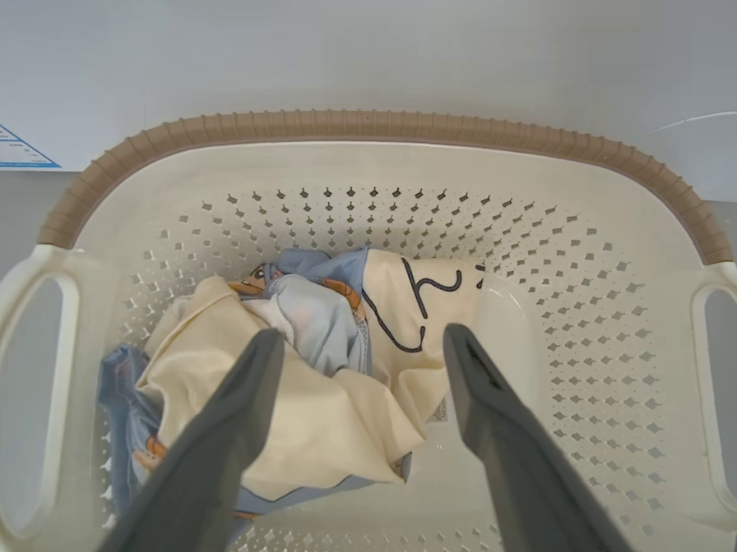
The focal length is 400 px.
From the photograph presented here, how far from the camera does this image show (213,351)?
18.9cm

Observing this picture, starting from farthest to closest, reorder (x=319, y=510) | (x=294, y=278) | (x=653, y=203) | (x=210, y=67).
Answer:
(x=319, y=510), (x=294, y=278), (x=653, y=203), (x=210, y=67)

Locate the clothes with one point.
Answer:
(311,425)

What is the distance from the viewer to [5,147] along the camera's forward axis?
0.18 m

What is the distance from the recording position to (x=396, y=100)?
0.17m

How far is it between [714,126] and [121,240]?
284 mm

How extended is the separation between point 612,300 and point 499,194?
86 millimetres

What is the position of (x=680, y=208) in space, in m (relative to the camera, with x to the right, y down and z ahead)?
(0.134, -0.029, 0.167)

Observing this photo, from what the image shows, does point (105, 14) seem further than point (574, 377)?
No

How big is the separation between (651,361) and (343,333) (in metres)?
0.15

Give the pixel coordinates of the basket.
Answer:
(377, 128)

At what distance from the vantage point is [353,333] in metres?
0.21

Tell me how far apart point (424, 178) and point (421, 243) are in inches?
2.16

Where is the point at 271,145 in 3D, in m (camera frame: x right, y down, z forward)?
(-0.040, -0.053, 0.165)

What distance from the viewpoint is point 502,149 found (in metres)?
0.17

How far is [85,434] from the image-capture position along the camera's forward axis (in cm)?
16.2

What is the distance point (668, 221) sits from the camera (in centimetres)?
17.2

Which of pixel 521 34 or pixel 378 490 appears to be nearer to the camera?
pixel 521 34

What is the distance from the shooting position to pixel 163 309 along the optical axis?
19.8 cm
